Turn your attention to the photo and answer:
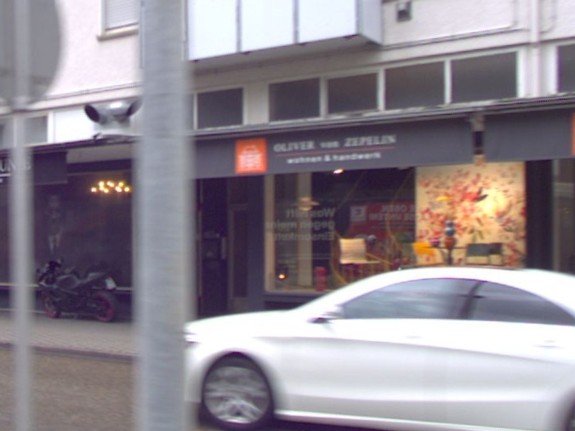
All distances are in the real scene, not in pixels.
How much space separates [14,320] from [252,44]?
290 inches

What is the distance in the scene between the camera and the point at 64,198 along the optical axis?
17.0 m

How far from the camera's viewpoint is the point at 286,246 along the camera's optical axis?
688 inches

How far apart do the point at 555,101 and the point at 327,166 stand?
2912mm

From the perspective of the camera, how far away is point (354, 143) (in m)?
12.0

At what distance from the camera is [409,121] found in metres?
11.6

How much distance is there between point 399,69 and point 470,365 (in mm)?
8488

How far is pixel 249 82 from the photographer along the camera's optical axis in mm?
15177

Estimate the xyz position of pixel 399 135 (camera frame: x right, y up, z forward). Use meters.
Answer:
(1.39, 1.01, 11.68)

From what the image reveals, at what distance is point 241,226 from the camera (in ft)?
60.7

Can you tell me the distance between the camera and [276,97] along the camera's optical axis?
1539cm

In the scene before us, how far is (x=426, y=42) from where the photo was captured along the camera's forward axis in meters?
13.9

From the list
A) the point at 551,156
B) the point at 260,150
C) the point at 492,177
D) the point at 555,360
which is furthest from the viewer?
the point at 492,177

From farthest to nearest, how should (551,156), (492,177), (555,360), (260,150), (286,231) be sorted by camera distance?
(286,231) > (492,177) > (260,150) > (551,156) > (555,360)

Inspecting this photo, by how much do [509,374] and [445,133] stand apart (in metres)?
5.47

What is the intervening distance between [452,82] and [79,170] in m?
7.39

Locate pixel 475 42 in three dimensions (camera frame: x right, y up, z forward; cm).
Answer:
(267, 249, 1353)

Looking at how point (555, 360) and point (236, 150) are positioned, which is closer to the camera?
point (555, 360)

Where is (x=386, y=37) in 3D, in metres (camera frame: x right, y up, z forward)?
(1.49, 2.73, 14.13)

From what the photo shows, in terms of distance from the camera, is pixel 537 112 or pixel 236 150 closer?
pixel 537 112

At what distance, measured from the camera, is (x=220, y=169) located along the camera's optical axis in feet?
42.0

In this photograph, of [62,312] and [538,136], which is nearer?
[538,136]

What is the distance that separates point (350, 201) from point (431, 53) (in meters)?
5.26
